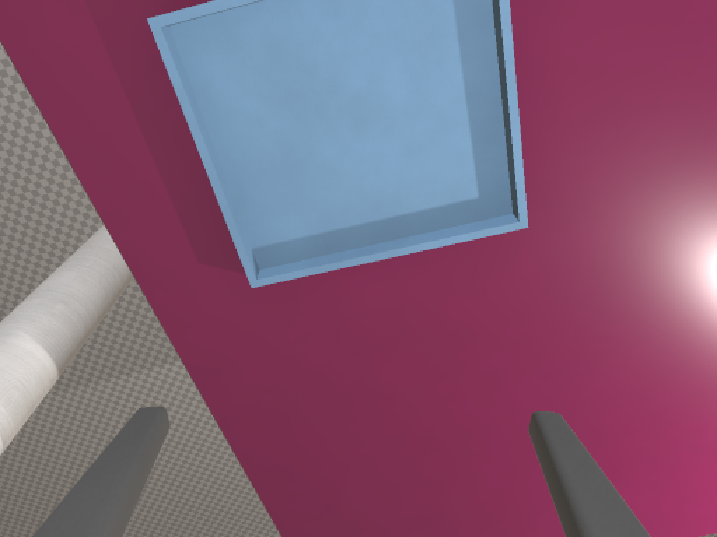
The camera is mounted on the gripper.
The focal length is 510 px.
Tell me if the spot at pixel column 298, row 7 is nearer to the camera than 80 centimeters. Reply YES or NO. YES
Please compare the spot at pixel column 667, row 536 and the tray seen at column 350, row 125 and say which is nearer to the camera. The tray seen at column 350, row 125 sits closer.
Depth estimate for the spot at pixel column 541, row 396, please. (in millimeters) 506 millimeters.
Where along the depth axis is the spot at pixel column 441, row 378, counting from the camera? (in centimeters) Approximately 49 centimeters.
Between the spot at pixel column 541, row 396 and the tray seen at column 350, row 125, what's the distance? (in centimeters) About 33 centimeters, straight-line.
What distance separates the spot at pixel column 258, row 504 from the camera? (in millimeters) Maybe 1728 millimeters.
